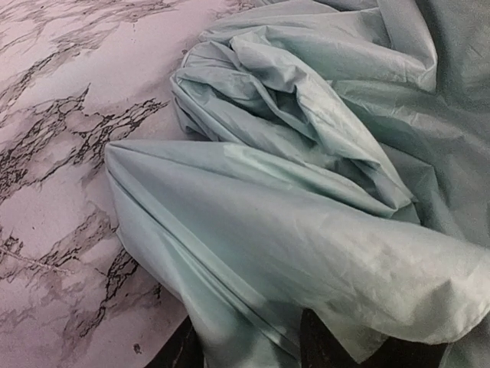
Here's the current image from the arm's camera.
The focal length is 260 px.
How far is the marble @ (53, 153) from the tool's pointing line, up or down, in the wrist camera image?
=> Target offset 0.056 m up.
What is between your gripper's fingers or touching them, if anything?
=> A crumpled pale green sheet
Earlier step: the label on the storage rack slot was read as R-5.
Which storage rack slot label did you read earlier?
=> R-5
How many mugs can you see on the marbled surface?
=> None
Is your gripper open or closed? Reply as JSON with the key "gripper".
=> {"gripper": "open"}
